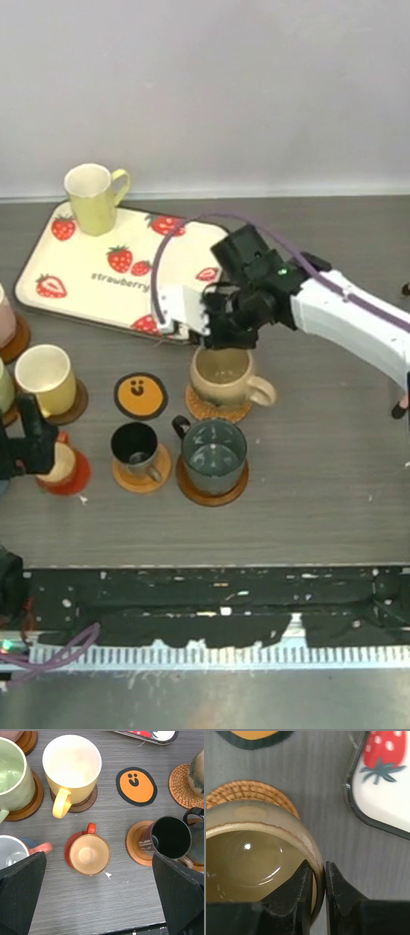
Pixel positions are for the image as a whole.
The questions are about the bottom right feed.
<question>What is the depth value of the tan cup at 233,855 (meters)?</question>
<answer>around 0.162m</answer>
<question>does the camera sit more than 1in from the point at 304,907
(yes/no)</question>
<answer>yes</answer>
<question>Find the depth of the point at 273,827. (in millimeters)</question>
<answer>around 114mm</answer>
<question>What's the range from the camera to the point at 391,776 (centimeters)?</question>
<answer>around 24.0cm</answer>
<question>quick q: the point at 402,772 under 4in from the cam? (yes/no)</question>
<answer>no</answer>
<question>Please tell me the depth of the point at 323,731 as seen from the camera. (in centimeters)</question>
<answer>around 21.8cm</answer>
